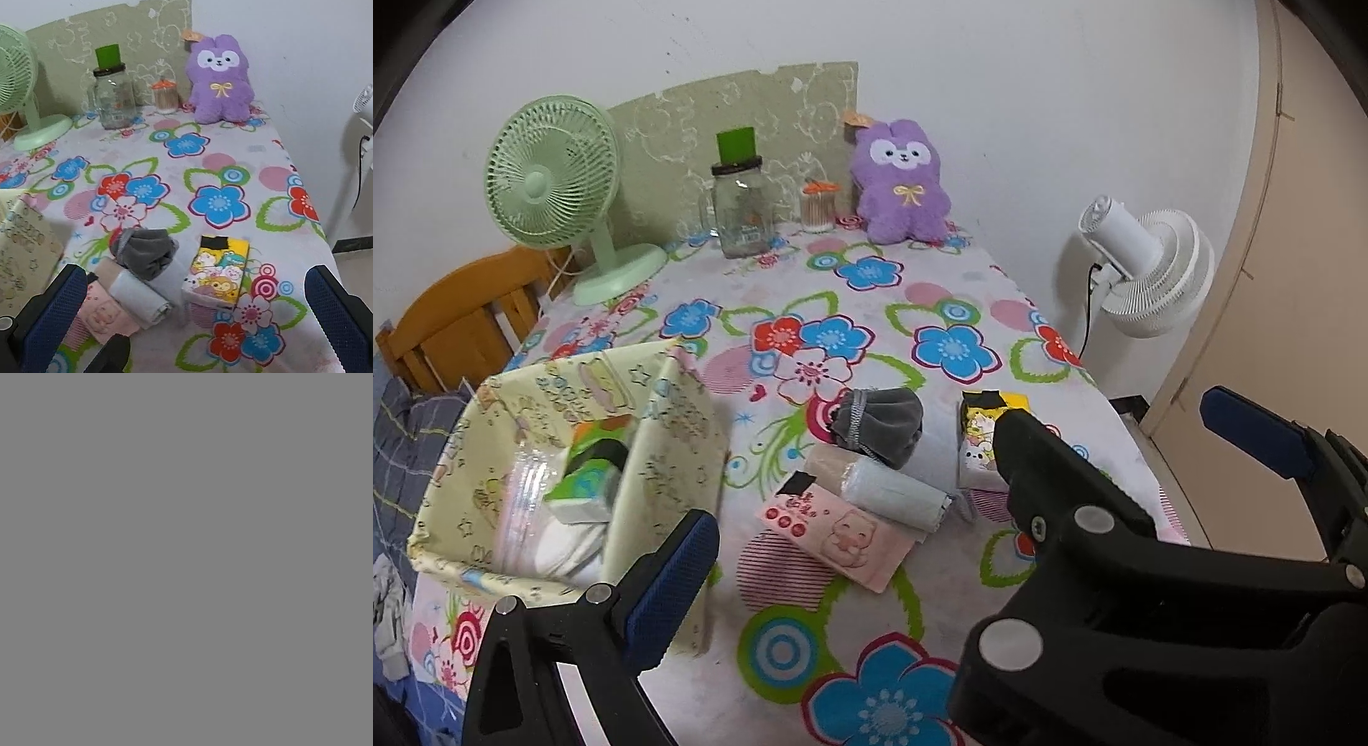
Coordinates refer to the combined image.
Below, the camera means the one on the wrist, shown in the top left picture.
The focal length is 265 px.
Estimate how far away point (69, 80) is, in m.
0.621
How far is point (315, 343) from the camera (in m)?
0.190
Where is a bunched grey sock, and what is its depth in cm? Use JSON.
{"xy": [148, 248], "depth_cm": 25.3}
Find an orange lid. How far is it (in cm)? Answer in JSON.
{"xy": [163, 85], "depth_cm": 54.0}
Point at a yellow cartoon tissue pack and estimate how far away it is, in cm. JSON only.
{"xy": [219, 272], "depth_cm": 23.5}
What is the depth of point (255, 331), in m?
0.209
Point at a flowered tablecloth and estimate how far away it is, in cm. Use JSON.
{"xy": [219, 203], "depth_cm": 34.8}
